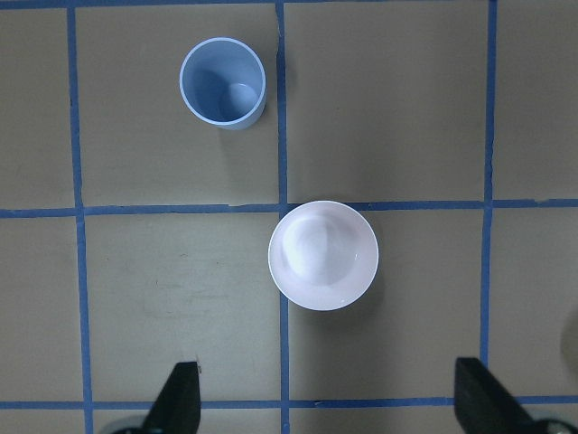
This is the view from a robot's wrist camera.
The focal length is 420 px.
- which farther the point at x=194, y=76 or the pale pink bowl at x=322, y=256: pale pink bowl at x=322, y=256
- depth of the point at x=530, y=261 (inches): 19.5
- the point at x=238, y=63 compared to the point at x=269, y=286, nearer: point at x=238, y=63
